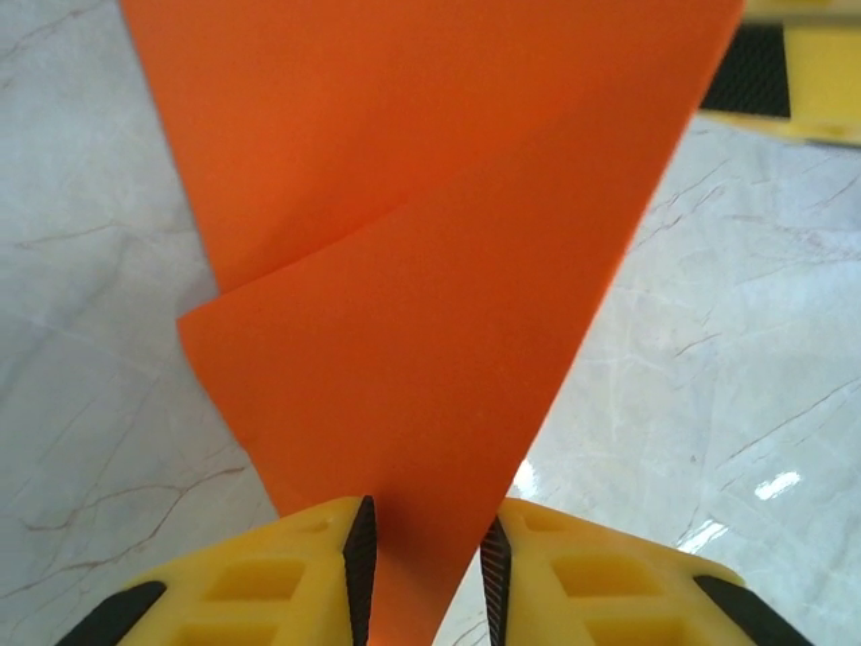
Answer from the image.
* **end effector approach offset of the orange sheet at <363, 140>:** 3 cm.
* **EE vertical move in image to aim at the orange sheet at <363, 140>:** Up.
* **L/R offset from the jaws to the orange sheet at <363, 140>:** 1 cm to the left.
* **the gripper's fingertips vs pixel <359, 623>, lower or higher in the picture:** Higher.
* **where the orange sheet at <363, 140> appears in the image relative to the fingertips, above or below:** Above.
